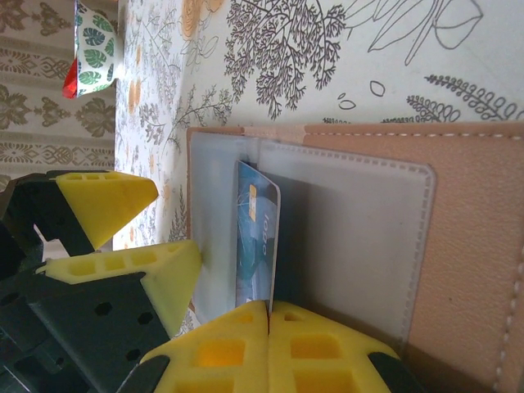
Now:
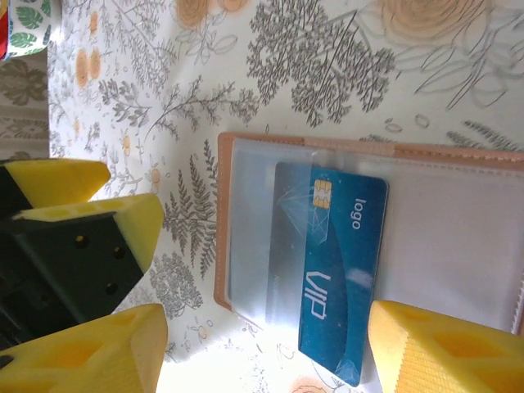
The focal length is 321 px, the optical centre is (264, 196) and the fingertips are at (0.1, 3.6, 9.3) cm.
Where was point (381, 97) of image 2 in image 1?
[333, 67]
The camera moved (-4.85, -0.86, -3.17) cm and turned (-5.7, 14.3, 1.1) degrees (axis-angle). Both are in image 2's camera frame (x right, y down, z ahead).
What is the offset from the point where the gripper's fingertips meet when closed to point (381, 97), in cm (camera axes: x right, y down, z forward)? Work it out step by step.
Match in image 1: (333, 67)
Lens distortion: small
With the camera's turn undone = (333, 67) rotated by (5.7, -14.3, -1.1) degrees = (250, 31)
Parallax in x = 250 - 381 = -131 px
Pixels from centre = 250 - 264 = -14 px
Depth = (focal length · move right - pixels from centre · move ahead) / parallax = (321 · (-4.85) - (-14) · (-3.17)) / (-131) = (-1556.85 - 44.38) / (-131) = -1601.23 / (-131) = 12.2 cm
Right of the camera = (x - centre x) · depth / focal length = (381 - 264) · 12.2 / 321 = 4.4 cm
Down from the camera = (y - centre y) · depth / focal length = (97 - 196) · 12.2 / 321 = -3.8 cm
From the fingertips = (right, down, depth) - fingertips = (4.4, -3.8, 12.2) - (0.1, 3.6, 9.3) = (4.3, -7.4, 2.9) cm
Between the fingers? no
